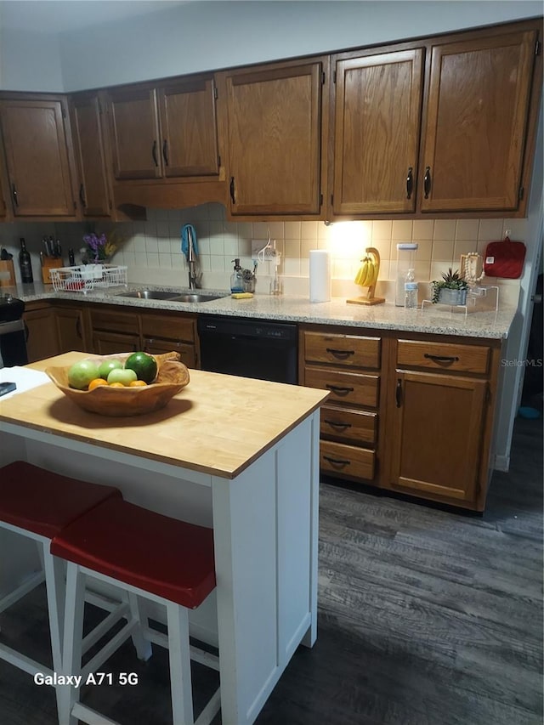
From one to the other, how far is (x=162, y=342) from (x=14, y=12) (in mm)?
2074

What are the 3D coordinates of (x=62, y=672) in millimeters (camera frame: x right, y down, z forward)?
(-593, 878, 1448)

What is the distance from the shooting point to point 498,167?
7.64 ft

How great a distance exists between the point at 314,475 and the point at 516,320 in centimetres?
166

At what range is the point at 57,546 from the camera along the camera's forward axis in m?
1.35

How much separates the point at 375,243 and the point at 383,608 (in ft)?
6.35

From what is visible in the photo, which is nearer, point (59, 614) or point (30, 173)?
point (59, 614)

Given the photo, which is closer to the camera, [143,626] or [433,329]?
[143,626]

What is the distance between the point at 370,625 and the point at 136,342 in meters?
2.19

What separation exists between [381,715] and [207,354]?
1.98 metres

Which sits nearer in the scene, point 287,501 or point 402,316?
point 287,501

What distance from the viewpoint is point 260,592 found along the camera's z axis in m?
1.36

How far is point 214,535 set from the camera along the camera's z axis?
121 cm

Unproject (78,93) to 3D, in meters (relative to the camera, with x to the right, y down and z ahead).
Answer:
(-1.28, -1.78, 3.38)

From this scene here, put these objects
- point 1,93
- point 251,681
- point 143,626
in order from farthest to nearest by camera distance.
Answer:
1. point 1,93
2. point 143,626
3. point 251,681

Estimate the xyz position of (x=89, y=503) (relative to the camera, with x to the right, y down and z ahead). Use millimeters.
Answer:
(-539, 417, 1512)

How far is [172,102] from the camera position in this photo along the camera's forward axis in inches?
120

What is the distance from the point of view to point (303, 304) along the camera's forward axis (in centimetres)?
297

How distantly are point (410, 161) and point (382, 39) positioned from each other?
1.87 ft

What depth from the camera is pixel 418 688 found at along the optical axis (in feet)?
5.24

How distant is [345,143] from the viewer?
8.63 ft

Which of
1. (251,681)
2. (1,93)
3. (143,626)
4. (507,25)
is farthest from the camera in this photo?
(1,93)

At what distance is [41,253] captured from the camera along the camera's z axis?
3.98 meters
